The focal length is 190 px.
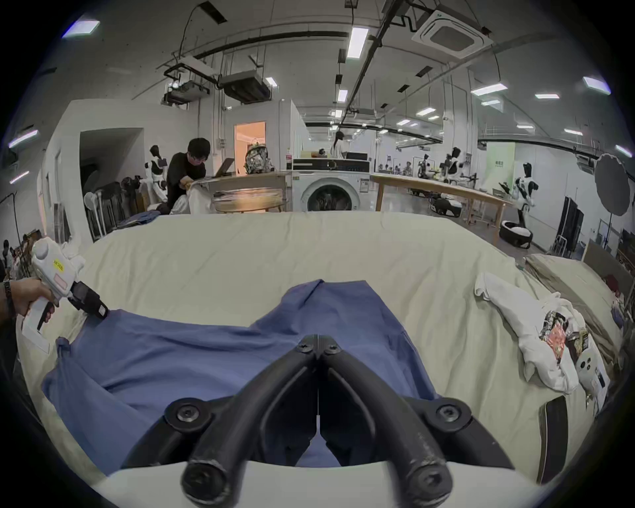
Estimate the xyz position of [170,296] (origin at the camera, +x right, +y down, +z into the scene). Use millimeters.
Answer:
(-315, 91, 316)

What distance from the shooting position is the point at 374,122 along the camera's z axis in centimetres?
662.2

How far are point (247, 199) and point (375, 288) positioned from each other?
1.699 m

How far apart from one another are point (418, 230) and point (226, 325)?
71.6 cm

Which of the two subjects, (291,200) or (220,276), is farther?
(291,200)

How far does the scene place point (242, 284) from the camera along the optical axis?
1.219ft

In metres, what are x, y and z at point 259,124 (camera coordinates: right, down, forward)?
(-1.987, -4.434, 5.280)

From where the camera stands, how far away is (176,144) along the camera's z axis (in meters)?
3.903

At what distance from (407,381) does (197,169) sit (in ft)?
6.646

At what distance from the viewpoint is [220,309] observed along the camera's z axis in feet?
0.994

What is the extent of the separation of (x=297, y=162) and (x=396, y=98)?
8422mm

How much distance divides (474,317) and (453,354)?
11.1cm

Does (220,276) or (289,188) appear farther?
(289,188)

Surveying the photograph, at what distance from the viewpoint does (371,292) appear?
1.050 feet

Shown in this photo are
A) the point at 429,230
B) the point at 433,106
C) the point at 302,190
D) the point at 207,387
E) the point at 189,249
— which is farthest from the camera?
the point at 433,106

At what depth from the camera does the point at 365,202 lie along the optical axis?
56.48 inches

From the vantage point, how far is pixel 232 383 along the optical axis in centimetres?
18.4

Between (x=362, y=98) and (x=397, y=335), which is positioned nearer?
(x=397, y=335)

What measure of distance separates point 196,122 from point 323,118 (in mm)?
5087

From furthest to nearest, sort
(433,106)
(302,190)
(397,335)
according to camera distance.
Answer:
(433,106) > (302,190) > (397,335)

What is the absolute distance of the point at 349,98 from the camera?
591.7 cm

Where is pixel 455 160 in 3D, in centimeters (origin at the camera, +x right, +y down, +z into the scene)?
(296.1, -199.8, 299.5)

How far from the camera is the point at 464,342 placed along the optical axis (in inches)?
8.79
